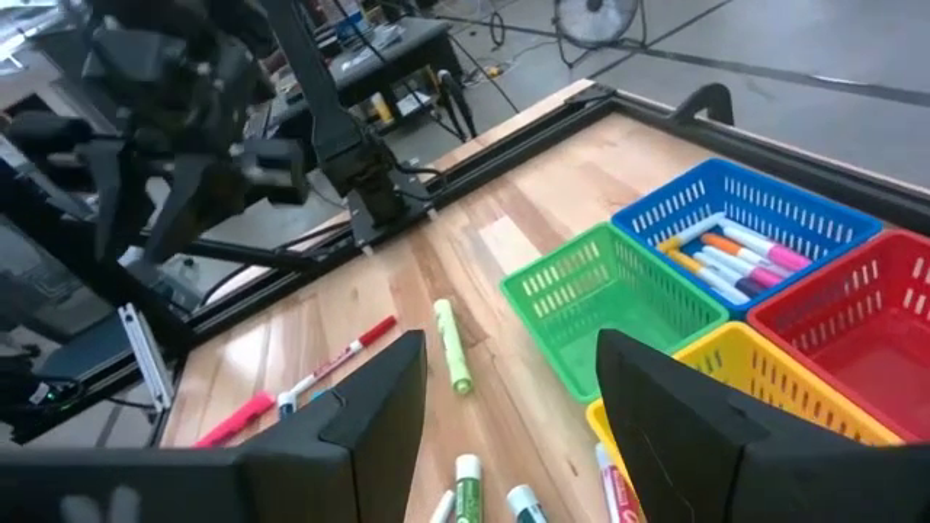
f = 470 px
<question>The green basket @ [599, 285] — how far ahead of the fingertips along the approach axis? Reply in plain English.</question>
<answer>The forward distance from the fingertips along the gripper's axis to the green basket @ [599, 285] is 307 mm.</answer>
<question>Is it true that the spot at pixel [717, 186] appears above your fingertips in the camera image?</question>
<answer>Yes.</answer>
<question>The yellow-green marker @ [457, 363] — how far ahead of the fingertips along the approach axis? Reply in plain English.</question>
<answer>The forward distance from the fingertips along the gripper's axis to the yellow-green marker @ [457, 363] is 268 mm.</answer>
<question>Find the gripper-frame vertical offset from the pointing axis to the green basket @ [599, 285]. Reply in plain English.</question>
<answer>The TCP, moving up or down in the gripper's frame to center on the green basket @ [599, 285], needs to go 116 mm down.</answer>
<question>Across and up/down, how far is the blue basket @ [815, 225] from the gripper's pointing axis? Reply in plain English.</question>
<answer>Aligning the claw with the blue basket @ [815, 225] in the gripper's own frame takes 245 mm right and 38 mm down.</answer>
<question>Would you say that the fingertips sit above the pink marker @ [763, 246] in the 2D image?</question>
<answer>No.</answer>
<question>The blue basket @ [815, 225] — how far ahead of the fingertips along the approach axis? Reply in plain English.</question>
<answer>The forward distance from the fingertips along the gripper's axis to the blue basket @ [815, 225] is 236 mm.</answer>
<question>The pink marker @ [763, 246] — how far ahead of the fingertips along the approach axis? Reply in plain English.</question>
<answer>The forward distance from the fingertips along the gripper's axis to the pink marker @ [763, 246] is 259 mm.</answer>
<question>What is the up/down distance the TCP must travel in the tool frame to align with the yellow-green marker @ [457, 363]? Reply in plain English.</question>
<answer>From the hand camera's perspective, the yellow-green marker @ [457, 363] is offset from the gripper centerline by 175 mm down.</answer>
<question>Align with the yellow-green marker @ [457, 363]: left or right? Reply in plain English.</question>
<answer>Horizontally, the yellow-green marker @ [457, 363] is offset from the gripper to the left.</answer>
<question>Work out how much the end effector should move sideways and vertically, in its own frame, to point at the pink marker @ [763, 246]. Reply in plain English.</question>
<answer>The in-plane displacement from the gripper axis to the pink marker @ [763, 246] amounts to 225 mm right and 61 mm down.</answer>
